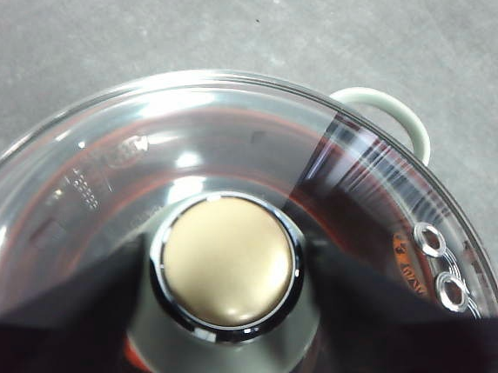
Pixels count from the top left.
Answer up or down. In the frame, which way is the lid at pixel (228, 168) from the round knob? up
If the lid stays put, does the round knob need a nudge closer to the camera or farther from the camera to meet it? farther
